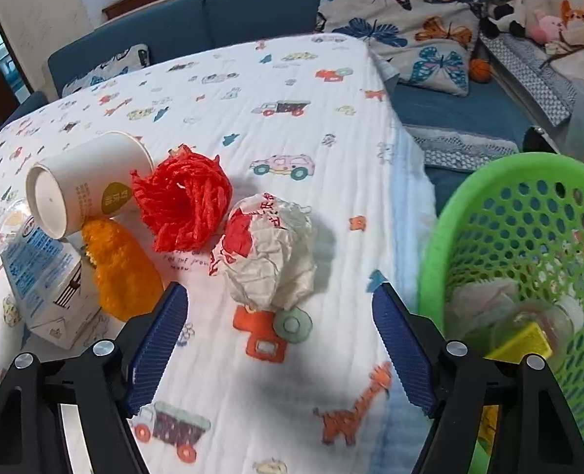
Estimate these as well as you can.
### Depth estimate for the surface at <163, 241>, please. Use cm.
about 14.1 centimeters

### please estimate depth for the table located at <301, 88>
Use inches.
about 11.8 inches

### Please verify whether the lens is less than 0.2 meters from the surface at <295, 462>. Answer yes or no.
yes

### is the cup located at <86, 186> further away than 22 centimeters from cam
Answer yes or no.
no

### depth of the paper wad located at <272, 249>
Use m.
about 0.138 meters

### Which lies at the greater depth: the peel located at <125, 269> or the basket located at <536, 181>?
the basket

